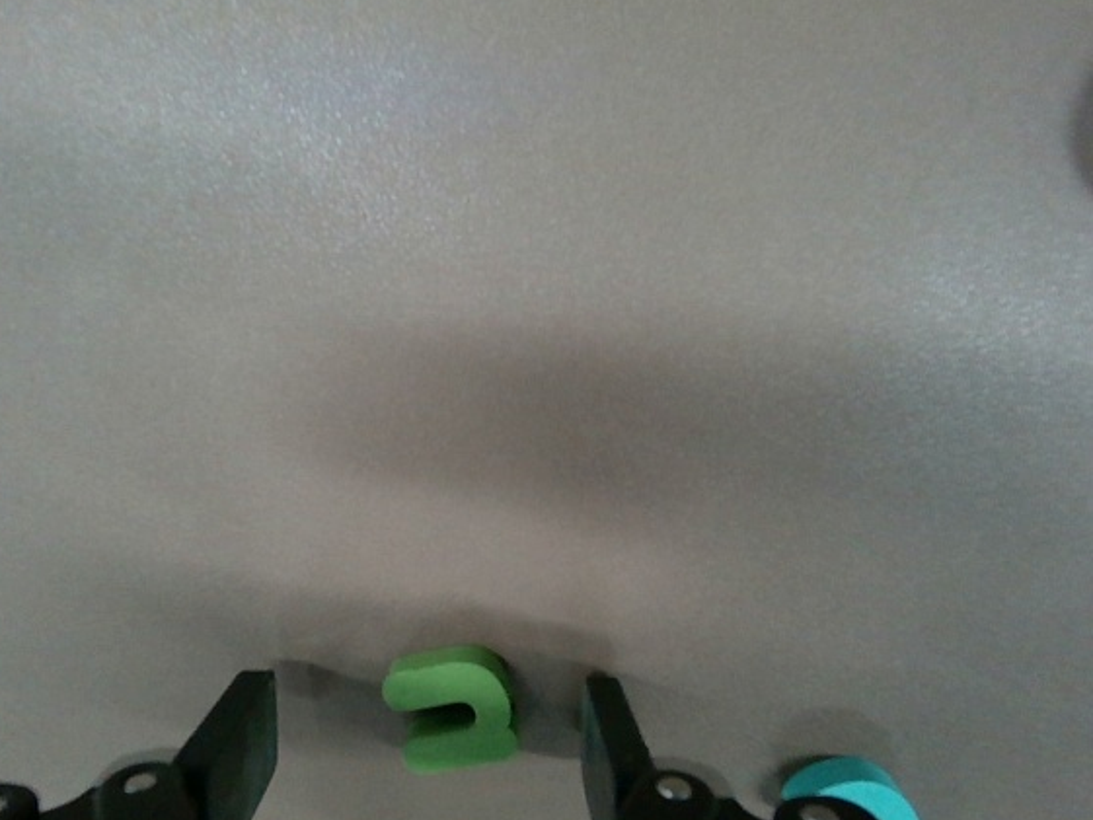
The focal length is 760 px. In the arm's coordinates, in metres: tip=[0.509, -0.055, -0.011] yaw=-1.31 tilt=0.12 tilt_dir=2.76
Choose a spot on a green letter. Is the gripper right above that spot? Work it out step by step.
Green letter: at (454, 709)
Where the gripper would land: (428, 730)
Error right in the image ≈ 0.007 m
Error up in the image ≈ 0.008 m
Image right, in the arm's axes = (cos(yaw), sin(yaw)) = (cos(-1.31), sin(-1.31)) = (0.258, -0.966)
Image up, in the arm's axes = (-sin(yaw), cos(yaw)) = (0.966, 0.258)
Move = error right · image right + error up · image up = 0.007 · (0.258, -0.966) + 0.008 · (0.966, 0.258) = (0.010, -0.005) m
New position = tip + move = (0.509, -0.055) + (0.010, -0.005) = (0.519, -0.060) m
Distance to move = √(0.010² + (-0.005)²) = 0.011 m
Lined up (within 0.02 m)? 0.011 < 0.02, so yes
